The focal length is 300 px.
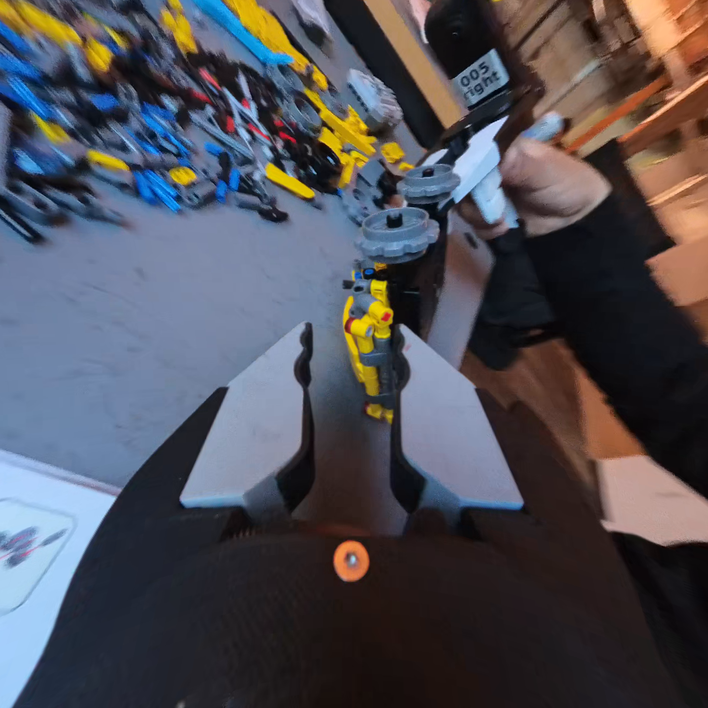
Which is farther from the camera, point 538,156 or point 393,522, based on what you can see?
point 538,156

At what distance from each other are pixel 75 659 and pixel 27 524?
0.227 ft

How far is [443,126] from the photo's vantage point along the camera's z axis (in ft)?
1.783

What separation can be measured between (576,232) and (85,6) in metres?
0.396

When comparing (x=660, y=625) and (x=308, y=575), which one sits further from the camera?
(x=660, y=625)

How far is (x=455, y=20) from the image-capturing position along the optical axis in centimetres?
22.4

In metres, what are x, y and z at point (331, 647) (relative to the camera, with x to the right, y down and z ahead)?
(-0.003, 0.041, 0.041)

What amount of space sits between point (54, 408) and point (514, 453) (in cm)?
14.3

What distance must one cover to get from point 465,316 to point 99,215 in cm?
34.3

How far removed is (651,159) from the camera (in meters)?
4.786

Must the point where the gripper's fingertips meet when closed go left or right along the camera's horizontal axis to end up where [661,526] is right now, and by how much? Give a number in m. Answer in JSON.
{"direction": "right", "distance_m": 1.892}

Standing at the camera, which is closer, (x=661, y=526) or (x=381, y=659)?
(x=381, y=659)

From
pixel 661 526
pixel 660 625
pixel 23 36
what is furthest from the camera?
pixel 661 526

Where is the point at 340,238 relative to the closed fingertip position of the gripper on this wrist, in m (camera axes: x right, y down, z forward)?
(-0.012, -0.084, 0.102)

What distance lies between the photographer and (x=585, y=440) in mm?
2832

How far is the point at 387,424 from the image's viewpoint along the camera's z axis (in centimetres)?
20.0

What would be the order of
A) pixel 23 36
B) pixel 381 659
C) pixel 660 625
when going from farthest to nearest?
pixel 660 625
pixel 23 36
pixel 381 659

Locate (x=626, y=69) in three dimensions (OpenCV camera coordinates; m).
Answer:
(4.216, -4.398, 4.592)

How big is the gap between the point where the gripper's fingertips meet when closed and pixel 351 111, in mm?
355

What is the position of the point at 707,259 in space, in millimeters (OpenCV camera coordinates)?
(4759, -1267, 3995)

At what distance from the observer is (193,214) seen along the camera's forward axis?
0.547 feet

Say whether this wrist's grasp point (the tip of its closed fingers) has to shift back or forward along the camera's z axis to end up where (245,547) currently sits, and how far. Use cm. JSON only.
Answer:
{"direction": "back", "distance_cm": 10.1}

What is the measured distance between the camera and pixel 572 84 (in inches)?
194.46

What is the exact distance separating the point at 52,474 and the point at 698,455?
48.1cm

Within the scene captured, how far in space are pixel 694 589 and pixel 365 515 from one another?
0.244 m

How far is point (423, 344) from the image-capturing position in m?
0.114

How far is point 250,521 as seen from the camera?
65 millimetres
